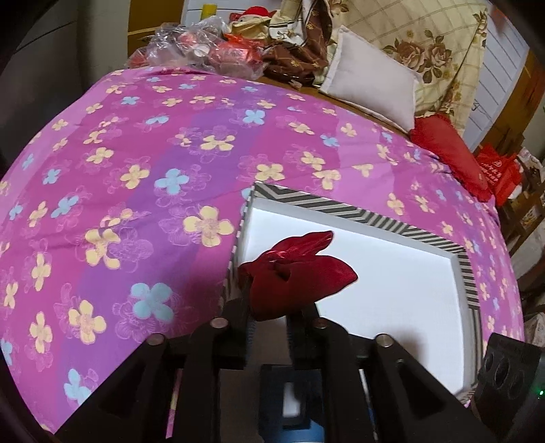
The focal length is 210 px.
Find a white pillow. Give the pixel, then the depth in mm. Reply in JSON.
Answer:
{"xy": [371, 82], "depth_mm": 561}

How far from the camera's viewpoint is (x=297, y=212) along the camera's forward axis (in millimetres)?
208

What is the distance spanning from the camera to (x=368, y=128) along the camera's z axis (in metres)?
0.414

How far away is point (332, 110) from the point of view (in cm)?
43.5

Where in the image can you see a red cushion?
[450,150]

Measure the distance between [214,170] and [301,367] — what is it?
0.727ft

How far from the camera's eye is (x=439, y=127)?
21.70 inches

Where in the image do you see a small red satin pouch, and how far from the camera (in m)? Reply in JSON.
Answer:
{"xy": [296, 273], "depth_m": 0.086}

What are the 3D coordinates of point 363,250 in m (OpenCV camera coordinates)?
(0.100, 0.023, 0.215)

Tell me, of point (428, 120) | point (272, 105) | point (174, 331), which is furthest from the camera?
point (428, 120)

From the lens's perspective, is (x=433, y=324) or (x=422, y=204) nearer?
(x=433, y=324)

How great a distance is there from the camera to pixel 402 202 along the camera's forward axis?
29.3cm

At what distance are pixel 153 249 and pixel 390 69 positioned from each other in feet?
3.148

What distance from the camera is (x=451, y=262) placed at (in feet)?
0.799

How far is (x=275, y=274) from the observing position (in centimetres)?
9.4

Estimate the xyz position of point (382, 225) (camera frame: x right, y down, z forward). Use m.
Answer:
(0.122, -0.005, 0.212)

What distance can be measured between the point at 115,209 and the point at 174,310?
12.6 cm

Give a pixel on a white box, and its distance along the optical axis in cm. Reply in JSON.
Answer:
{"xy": [392, 290], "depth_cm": 19.6}

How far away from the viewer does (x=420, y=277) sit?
215 mm

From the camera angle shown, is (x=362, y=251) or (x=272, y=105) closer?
(x=362, y=251)

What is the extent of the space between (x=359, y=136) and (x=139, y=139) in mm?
400
